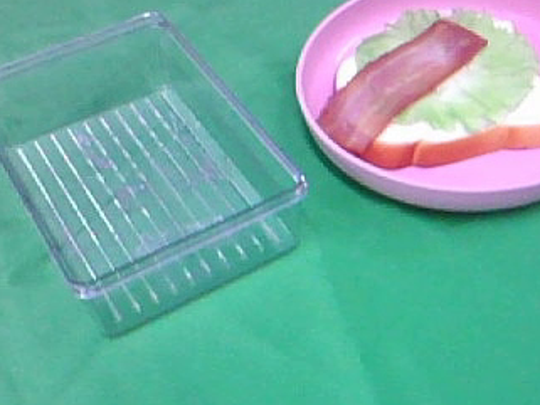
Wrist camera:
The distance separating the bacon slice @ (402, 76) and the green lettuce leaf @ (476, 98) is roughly 4.8 centimetres.
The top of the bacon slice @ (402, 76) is 3.3 centimetres above the table.
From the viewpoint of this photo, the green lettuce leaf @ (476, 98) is 51.0 centimetres away.
